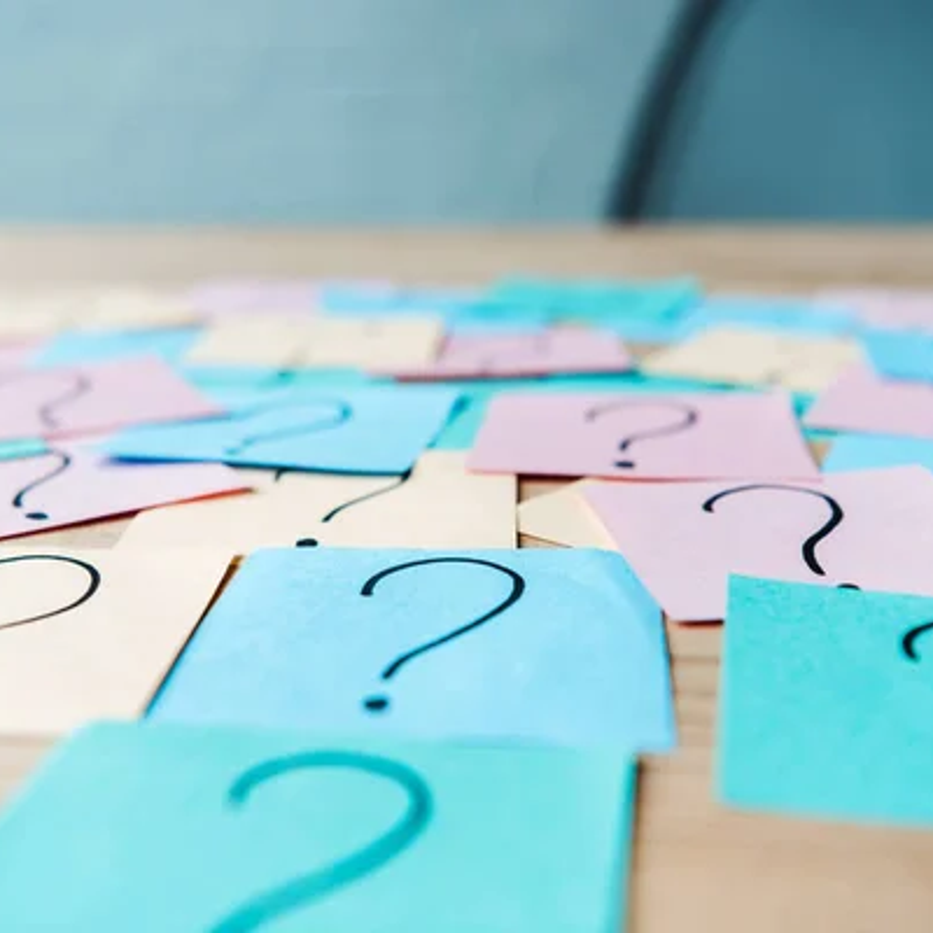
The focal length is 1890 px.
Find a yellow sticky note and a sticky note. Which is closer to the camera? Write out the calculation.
Yellow sticky note: at (346, 511), depth ~ 36.0 cm
Sticky note: at (430, 647), depth ~ 29.8 cm
Depths: 29.8 < 36.0
Answer: sticky note
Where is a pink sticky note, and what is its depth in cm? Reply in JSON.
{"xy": [826, 542], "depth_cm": 33.8}
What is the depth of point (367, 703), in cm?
28.3
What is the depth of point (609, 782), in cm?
26.2
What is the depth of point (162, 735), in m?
0.273
